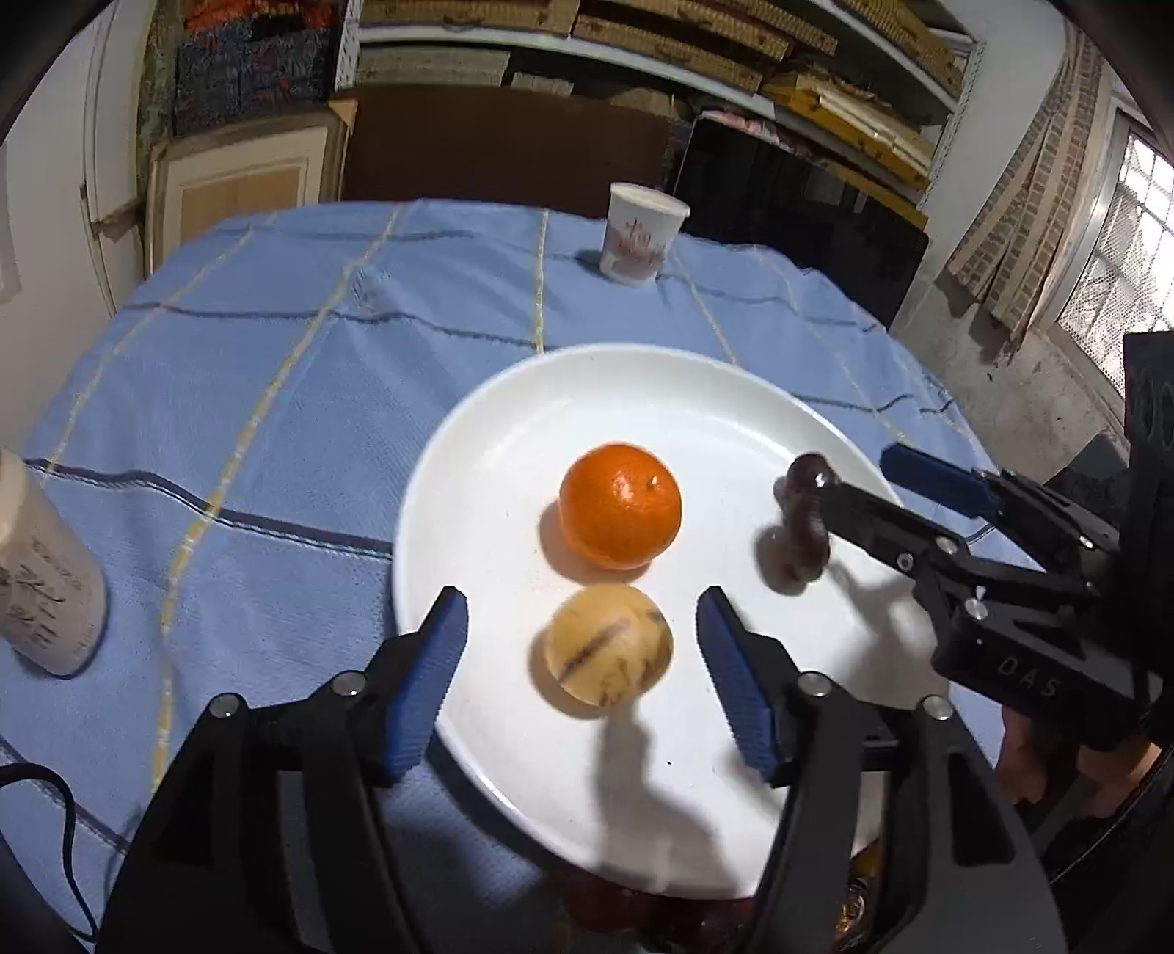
Width-wise, the small orange comes in at 44 millimeters.
distance from the paper cup seen at x=646, y=220 to the small orange seen at x=617, y=494 is roughly 285 millimeters
The distance between the lens and the paper cup seen at x=646, y=220 is 326 millimeters.
